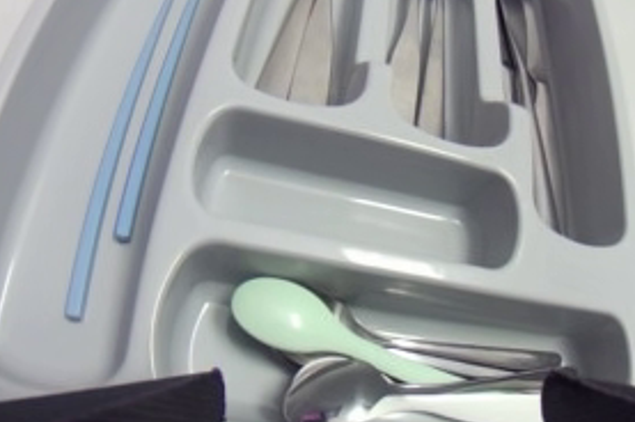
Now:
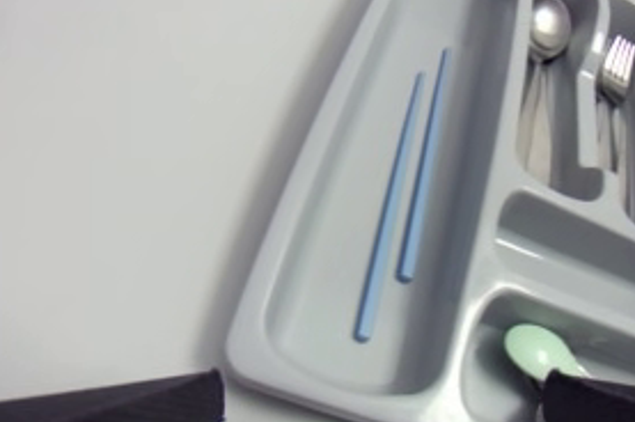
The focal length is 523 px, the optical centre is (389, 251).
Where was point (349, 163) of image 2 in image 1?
[70, 112]
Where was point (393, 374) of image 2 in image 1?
[106, 359]
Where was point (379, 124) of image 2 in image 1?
[111, 59]
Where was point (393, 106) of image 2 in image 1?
[131, 35]
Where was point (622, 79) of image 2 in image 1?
out of view
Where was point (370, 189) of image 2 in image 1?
[90, 136]
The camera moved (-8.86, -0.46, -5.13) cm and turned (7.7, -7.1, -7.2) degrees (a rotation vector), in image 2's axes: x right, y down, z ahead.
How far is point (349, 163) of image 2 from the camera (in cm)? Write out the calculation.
Match in image 1: (70, 112)
Lens distortion: too large to triangulate
Estimated depth ≈ 27.0 cm
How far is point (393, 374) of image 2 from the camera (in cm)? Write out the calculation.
Match in image 1: (106, 359)
Lens distortion: too large to triangulate
Estimated depth ≈ 22.7 cm
